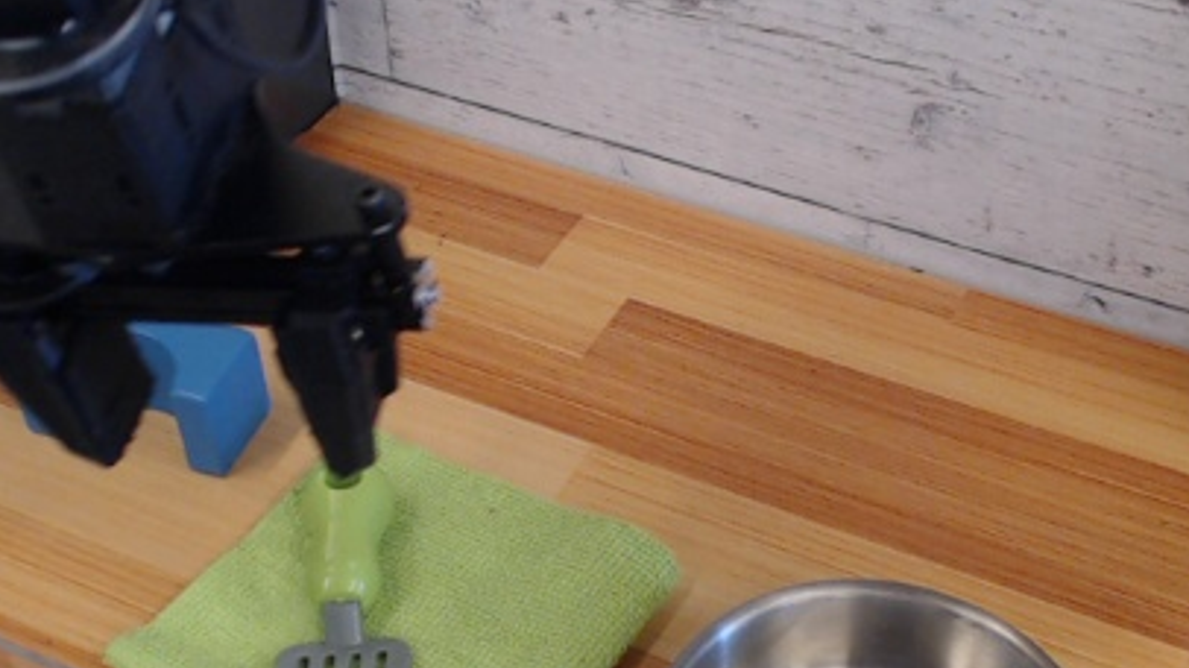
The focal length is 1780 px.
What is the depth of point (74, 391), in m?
0.357
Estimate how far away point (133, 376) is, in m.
0.380
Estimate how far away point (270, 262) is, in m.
0.336
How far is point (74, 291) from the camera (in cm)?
34.0
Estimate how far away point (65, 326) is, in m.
0.352
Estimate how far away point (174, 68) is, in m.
0.307
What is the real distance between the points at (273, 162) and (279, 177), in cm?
0.4
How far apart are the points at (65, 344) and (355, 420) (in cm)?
6.1
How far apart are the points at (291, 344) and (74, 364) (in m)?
0.057
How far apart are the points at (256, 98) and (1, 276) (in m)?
0.059
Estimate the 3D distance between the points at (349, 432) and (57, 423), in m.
0.063
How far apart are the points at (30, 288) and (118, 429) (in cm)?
4.4
